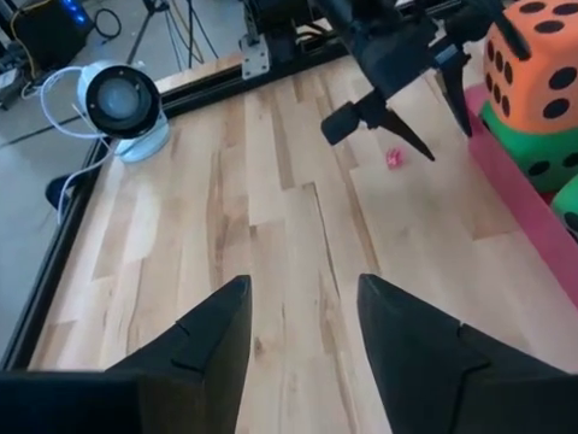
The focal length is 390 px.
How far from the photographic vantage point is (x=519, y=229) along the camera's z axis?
0.36 metres

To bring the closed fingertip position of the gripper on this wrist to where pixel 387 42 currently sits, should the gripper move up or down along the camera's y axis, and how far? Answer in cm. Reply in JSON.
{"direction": "up", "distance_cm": 16.4}

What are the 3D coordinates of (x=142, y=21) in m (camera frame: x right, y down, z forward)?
(-1.570, -2.094, 4.095)

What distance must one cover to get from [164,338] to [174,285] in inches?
15.44

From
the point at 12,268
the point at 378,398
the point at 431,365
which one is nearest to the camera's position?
the point at 431,365

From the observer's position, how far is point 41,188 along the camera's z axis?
255.7cm

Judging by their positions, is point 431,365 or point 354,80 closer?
point 431,365

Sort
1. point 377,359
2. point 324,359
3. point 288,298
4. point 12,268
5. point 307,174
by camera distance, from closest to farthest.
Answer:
point 377,359, point 324,359, point 288,298, point 307,174, point 12,268

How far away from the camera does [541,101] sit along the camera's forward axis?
0.29 meters

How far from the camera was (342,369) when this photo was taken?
32.4cm

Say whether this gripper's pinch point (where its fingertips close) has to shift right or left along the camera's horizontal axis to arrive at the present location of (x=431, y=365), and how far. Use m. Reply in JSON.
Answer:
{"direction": "right", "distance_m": 0.020}

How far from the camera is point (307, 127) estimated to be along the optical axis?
1.845ft

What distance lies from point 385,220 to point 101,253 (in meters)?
0.37

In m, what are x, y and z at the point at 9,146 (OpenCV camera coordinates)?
(-2.384, -0.600, 3.188)

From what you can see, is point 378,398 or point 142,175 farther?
point 142,175

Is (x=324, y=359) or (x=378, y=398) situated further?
(x=324, y=359)

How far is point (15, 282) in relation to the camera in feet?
6.55

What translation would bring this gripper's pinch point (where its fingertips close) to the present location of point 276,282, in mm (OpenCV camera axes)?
(-19, 47, 291)

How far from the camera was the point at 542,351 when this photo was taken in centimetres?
29.1

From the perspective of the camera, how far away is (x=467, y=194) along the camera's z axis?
40.3cm

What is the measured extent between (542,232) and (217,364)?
12.86 inches

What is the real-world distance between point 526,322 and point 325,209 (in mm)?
220

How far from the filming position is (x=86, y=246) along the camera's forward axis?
0.54 meters

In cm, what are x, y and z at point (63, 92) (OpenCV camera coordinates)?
(-208.9, -115.2, 349.5)

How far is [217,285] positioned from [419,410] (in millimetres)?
365

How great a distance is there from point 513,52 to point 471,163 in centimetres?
16.4

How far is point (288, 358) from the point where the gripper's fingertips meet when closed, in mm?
257
